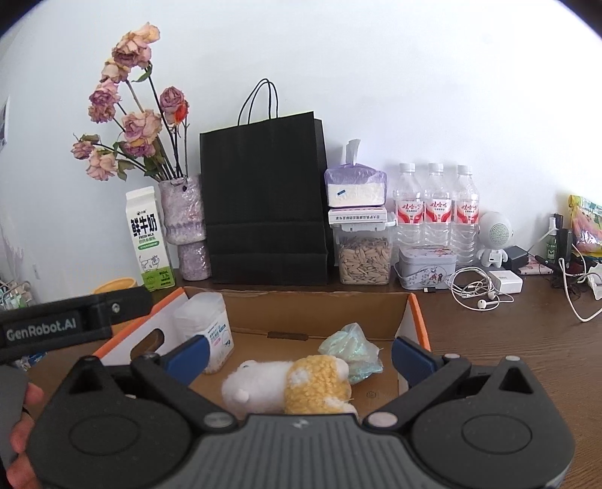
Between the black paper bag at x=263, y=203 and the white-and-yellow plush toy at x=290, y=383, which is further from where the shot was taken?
the black paper bag
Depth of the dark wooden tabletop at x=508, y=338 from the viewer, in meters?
0.308 m
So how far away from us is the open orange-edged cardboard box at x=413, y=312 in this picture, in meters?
0.288 m
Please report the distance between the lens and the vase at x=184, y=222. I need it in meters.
0.565 m
